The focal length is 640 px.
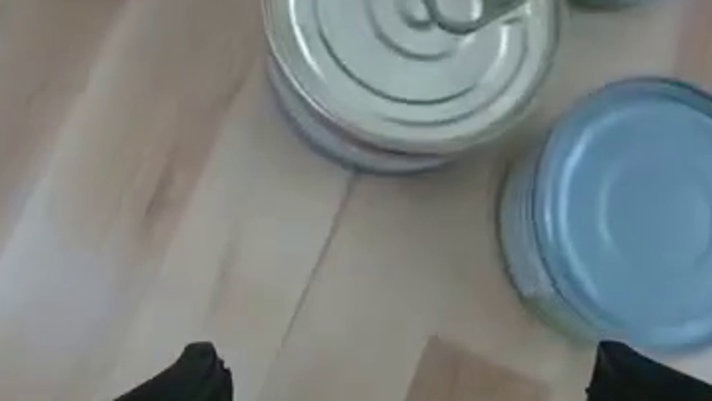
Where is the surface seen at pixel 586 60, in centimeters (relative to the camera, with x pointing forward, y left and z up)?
(24.0, -8.4, 5.0)

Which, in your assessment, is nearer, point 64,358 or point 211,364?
point 211,364

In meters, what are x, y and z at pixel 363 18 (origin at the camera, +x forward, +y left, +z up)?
(0.182, -0.002, 0.049)

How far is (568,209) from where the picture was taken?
19.5cm

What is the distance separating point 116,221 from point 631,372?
0.156m

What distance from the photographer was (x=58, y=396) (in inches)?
7.18

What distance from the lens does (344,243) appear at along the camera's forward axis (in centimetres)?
20.9

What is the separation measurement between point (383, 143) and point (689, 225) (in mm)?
103

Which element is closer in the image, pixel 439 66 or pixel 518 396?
pixel 439 66

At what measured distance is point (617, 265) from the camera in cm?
19.5

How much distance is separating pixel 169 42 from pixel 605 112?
0.139 m

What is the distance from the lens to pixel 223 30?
0.215 m

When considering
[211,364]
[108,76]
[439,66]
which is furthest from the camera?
[108,76]

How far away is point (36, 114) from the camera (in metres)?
0.197

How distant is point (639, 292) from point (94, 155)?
17.2 centimetres

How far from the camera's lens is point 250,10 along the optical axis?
218 millimetres

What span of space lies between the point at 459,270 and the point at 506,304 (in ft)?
0.067

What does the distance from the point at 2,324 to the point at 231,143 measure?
0.285ft

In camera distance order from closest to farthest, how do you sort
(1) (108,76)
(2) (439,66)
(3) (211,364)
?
(3) (211,364) → (2) (439,66) → (1) (108,76)

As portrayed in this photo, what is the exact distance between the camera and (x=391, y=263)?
0.693 ft

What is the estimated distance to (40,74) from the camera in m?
0.200

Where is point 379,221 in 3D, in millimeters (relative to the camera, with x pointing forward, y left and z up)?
(213, -8, -7)
